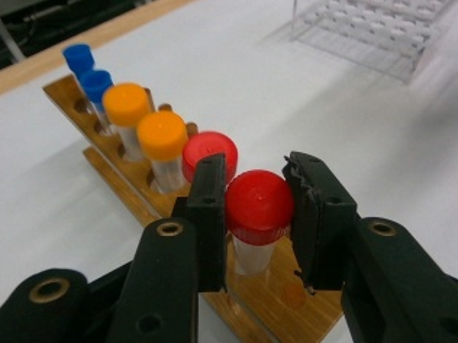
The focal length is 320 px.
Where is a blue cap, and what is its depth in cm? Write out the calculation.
Location: (96, 81)
Edges: (84, 91), (110, 78)
Apparent size = sqrt((110 - 84)^2 + (91 - 78)^2) = 29 px
Actual size ≈ 1.5 cm
Depth = focal length * actual size / apparent size = 320 * 1.5 / 29 = 16.6 cm
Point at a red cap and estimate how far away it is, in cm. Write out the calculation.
Location: (258, 194)
Edges: (259, 170), (259, 245)
Apparent size = 245 - 170 = 75 px
Actual size ≈ 2.2 cm
Depth = focal length * actual size / apparent size = 320 * 2.2 / 75 = 9.4 cm
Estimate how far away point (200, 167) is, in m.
0.094
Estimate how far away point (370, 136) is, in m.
0.291
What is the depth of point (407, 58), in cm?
32.9
